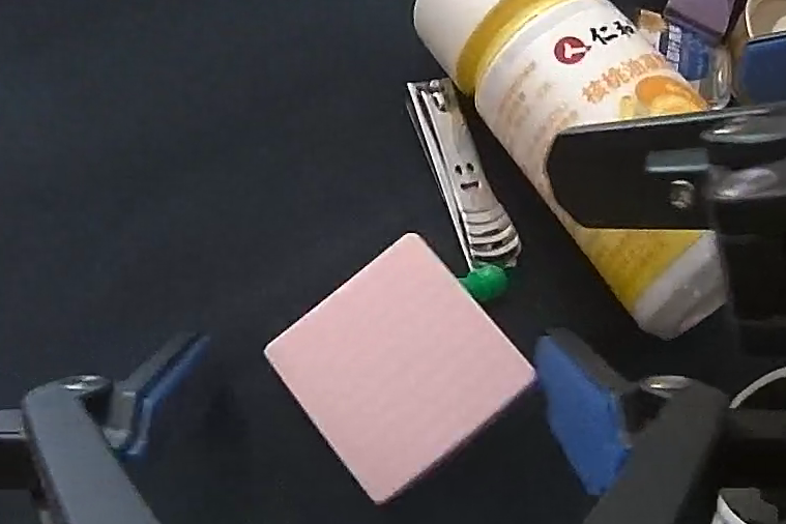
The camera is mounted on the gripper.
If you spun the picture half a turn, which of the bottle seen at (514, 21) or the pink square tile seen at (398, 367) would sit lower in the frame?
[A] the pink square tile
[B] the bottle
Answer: [B] the bottle
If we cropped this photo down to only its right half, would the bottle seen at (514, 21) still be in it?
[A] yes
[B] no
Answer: [A] yes
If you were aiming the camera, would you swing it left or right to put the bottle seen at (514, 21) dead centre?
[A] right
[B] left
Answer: [A] right
